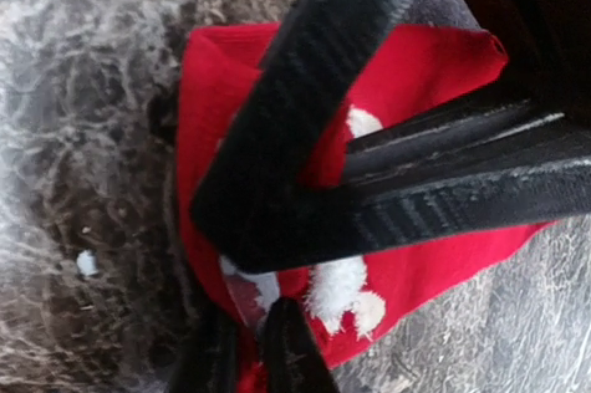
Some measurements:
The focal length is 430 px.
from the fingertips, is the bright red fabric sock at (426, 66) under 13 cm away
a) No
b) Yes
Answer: b) Yes
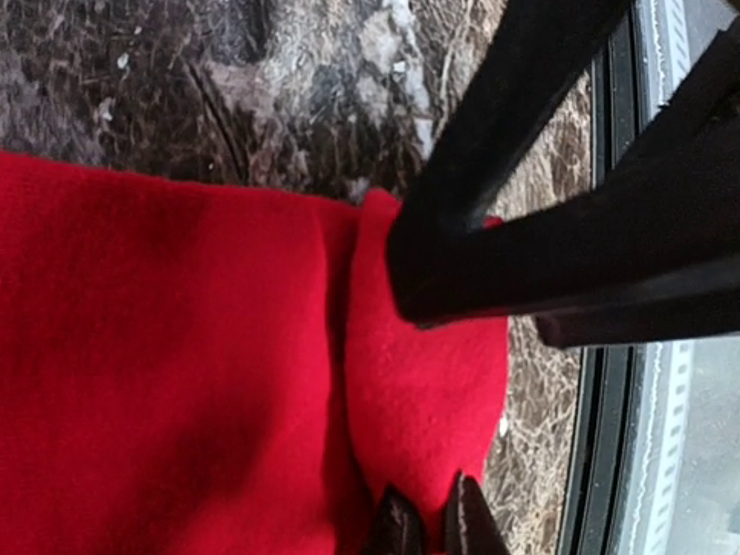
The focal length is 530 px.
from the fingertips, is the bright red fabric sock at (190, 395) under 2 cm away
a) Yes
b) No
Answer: b) No
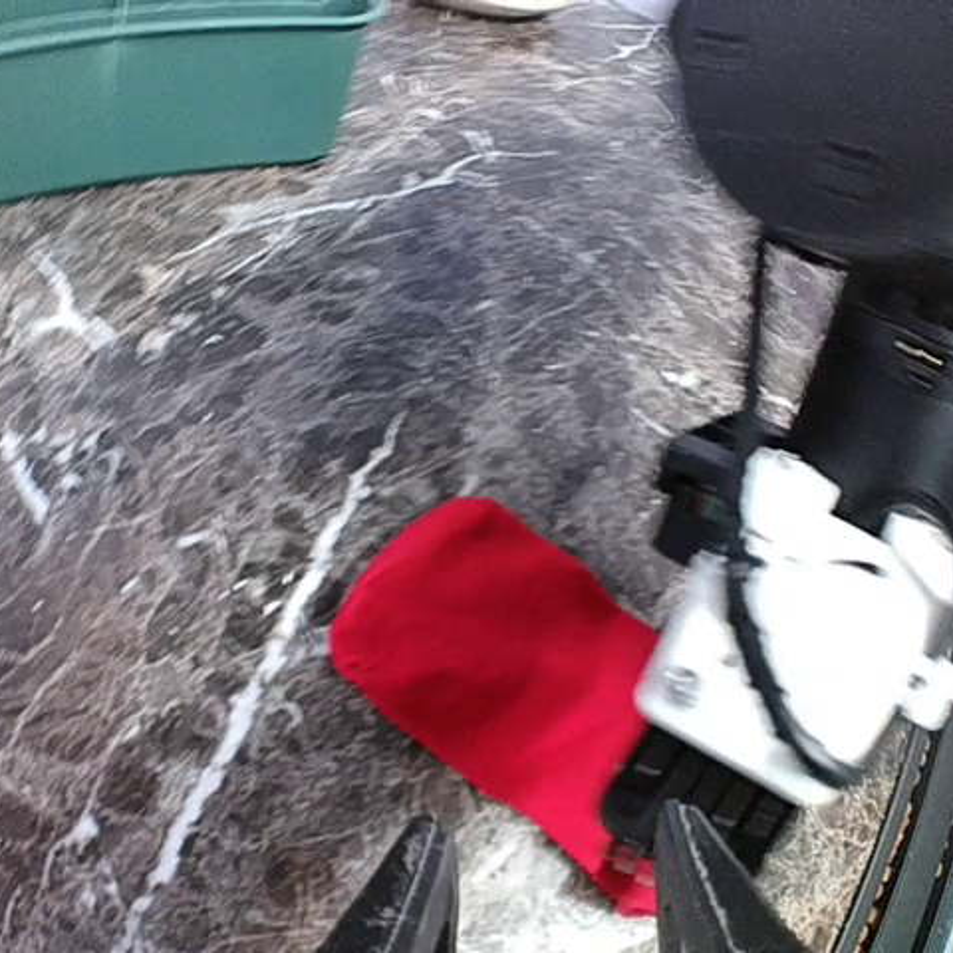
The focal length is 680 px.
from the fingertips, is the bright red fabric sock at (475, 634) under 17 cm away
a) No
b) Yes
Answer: b) Yes
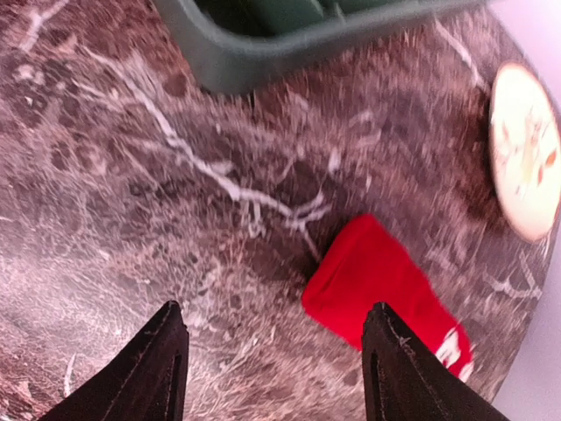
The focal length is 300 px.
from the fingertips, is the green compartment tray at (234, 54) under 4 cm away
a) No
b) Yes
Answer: a) No
